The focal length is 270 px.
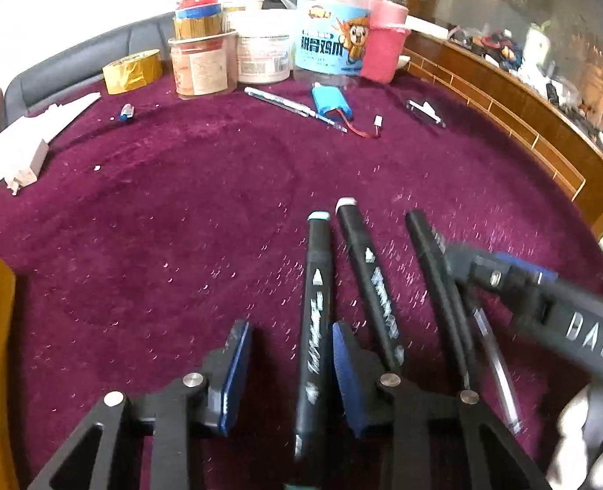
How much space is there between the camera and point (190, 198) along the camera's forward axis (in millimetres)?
181

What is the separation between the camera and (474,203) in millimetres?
213

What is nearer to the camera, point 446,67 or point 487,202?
point 487,202

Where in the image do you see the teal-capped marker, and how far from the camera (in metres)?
(315,331), 0.114 metres

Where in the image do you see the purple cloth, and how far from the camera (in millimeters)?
[171, 233], 160 millimeters

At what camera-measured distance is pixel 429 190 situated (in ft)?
0.699

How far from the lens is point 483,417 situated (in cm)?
5.2

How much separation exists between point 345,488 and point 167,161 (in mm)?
256

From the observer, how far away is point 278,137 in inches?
9.32

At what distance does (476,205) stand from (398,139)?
0.346 ft

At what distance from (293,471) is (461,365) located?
9.6 cm

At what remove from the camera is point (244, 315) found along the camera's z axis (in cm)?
13.3

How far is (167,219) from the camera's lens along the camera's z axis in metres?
0.167

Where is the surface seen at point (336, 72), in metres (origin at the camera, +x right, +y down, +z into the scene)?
(0.048, -0.228, 0.307)

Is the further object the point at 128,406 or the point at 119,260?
the point at 119,260

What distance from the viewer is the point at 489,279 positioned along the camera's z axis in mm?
105

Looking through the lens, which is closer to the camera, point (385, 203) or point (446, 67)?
point (385, 203)

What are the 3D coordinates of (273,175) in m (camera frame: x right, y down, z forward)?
(-0.021, -0.053, 0.203)

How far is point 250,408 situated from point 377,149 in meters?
0.234
